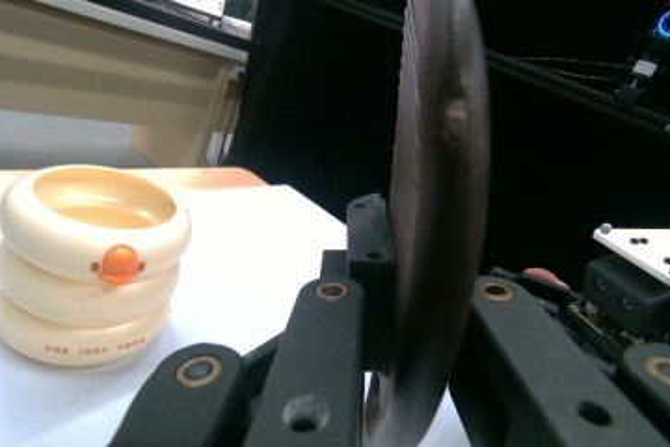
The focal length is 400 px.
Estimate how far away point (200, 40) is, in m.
1.56
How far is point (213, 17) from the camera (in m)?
1.86
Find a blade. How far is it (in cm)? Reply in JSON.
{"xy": [438, 215], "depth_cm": 5.8}
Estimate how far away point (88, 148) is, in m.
1.97
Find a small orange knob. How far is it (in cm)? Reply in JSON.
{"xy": [120, 263], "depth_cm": 21.4}
